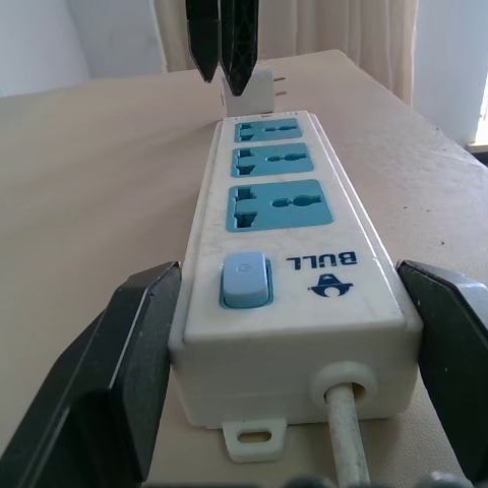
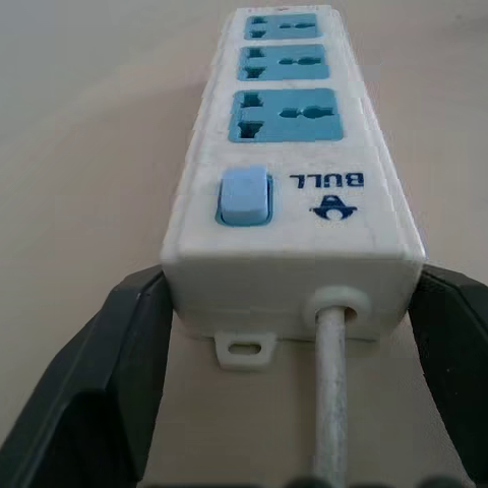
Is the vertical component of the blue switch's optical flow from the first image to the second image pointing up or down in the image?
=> up
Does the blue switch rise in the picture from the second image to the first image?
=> no
